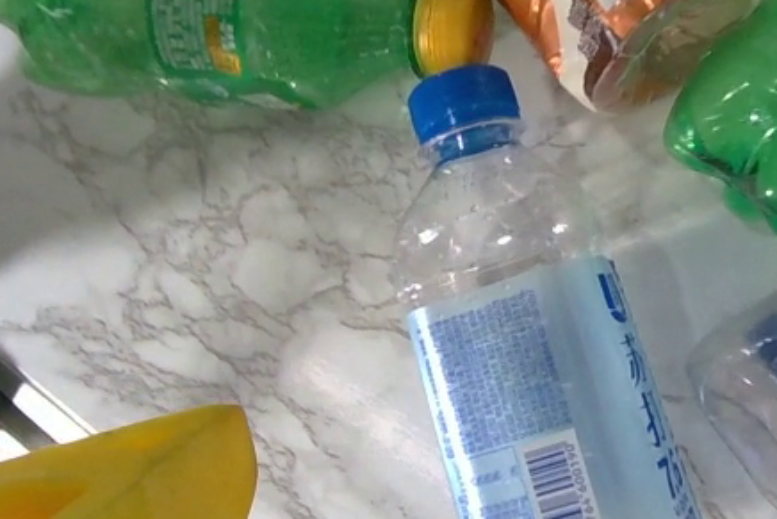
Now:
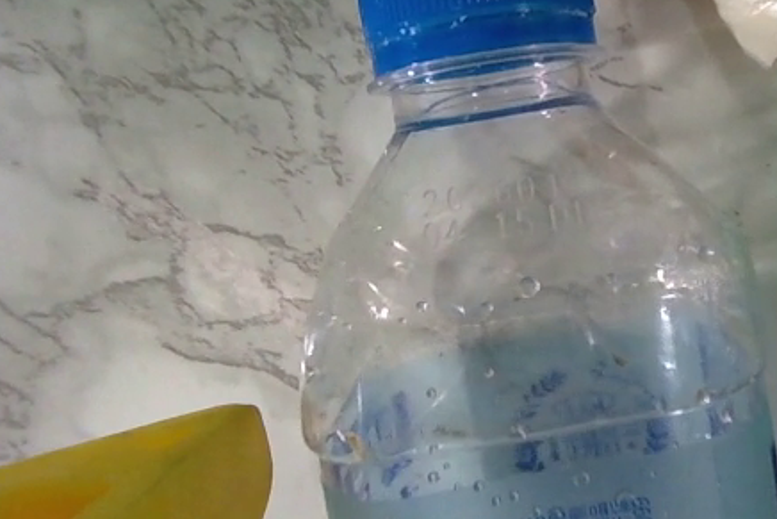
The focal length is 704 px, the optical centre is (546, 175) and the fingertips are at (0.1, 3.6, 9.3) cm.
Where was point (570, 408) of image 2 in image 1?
[500, 258]
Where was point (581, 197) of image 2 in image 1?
[506, 178]
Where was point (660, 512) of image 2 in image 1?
[539, 296]
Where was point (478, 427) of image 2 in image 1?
[463, 271]
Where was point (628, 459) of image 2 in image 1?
[525, 275]
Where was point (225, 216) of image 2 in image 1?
[367, 248]
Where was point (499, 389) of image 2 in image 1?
[473, 258]
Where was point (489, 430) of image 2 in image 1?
[467, 272]
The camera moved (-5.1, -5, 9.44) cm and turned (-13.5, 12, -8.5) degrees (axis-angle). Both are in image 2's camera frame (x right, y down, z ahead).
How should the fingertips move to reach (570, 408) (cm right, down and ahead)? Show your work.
Same point in image 1: (500, 258)
Lens distortion: small
With the camera's turn undone = (500, 258) rotated by (13.5, -12, 8.5) degrees = (347, 72)
Shift in y = 72 - 408 = -336 px
Pixels from centre = 72 - 175 = -103 px
Depth = (focal length * move down - pixels from centre * move ahead) / shift = (704 * (-5) - (-103) * 9.44) / (-336) = (-3520 - (-972.32)) / (-336) = -2547.68 / (-336) = 7.6 cm
Right of the camera = (x - centre x) * depth / focal length = (570 - 546) * 7.6 / 704 = 0.3 cm
Down from the camera = (y - centre y) * depth / focal length = (408 - 175) * 7.6 / 704 = 2.5 cm
Offset = (right, down, depth) - fingertips = (0.3, 2.5, 7.6) - (0.1, 3.6, 9.3) = (0.2, -1.1, -1.7) cm
If I closed now, would that point be between the fingertips? maybe
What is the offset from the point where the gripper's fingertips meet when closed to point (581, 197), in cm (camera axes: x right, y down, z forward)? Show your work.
Same point in image 1: (506, 178)
Lens distortion: small
With the camera's turn undone = (506, 178) rotated by (13.5, -12, 8.5) degrees = (363, -12)
Shift in x = 363 - 581 = -218 px
Pixels from centre = 363 - 546 = -183 px
Depth = (focal length * move right - pixels from centre * move ahead) / shift = (704 * (-5.1) - (-183) * 9.44) / (-218) = (-3590.4 - (-1727.52)) / (-218) = -1862.88 / (-218) = 8.5 cm
Right of the camera = (x - centre x) * depth / focal length = (581 - 546) * 8.5 / 704 = 0.4 cm
Down from the camera = (y - centre y) * depth / focal length = (197 - 175) * 8.5 / 704 = 0.3 cm
Offset = (right, down, depth) - fingertips = (0.4, 0.3, 8.5) - (0.1, 3.6, 9.3) = (0.3, -3.3, -0.8) cm
If I closed now, would that point be between the fingertips? no
